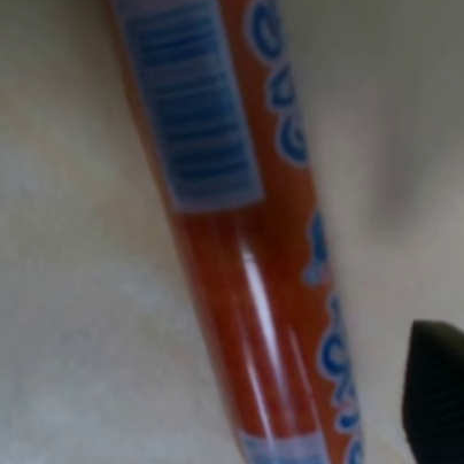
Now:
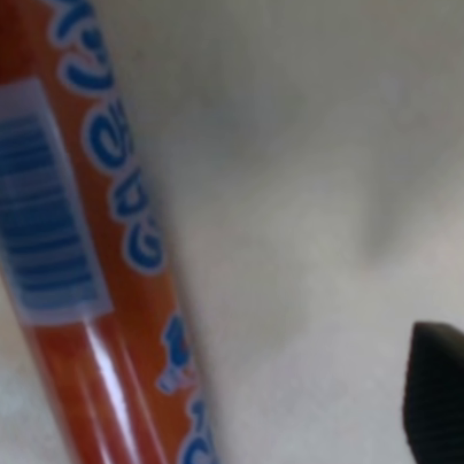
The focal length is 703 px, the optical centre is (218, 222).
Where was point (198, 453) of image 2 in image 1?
[334, 347]
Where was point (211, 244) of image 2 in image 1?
[348, 148]
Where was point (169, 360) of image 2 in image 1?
[313, 254]
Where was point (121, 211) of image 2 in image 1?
[275, 102]
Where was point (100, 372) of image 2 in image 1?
[247, 261]
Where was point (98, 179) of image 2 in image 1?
[256, 68]
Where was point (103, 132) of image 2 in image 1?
[263, 21]
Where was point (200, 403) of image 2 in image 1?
[336, 301]
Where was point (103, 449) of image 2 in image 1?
[243, 337]
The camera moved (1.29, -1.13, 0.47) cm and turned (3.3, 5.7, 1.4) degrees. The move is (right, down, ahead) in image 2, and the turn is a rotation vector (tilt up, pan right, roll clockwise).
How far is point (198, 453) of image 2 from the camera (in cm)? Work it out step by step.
Match in image 1: (334, 347)
Lens distortion: small
Corrected for the turn = (334, 347) rotated by (-3.3, -5.7, -1.4) degrees = (268, 386)
Shift in x = 268 - 198 = 70 px
Pixels from centre = 268 - 218 = 50 px
Depth = (focal length × move right - pixels from centre × move ahead) / shift = (703 × 1.29 - 50 × 0.47) / 70 = (906.87 - 23.5) / 70 = 883.37 / 70 = 12.6 cm
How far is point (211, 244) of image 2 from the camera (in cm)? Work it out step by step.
Match in image 1: (348, 148)
Lens distortion: small
Corrected for the turn = (348, 148) rotated by (-3.3, -5.7, -1.4) degrees = (275, 187)
Shift in x = 275 - 211 = 64 px
Pixels from centre = 275 - 218 = 57 px
Depth = (focal length × move right - pixels from centre × move ahead) / shift = (703 × 1.29 - 57 × 0.47) / 64 = (906.87 - 26.79) / 64 = 880.08 / 64 = 13.8 cm
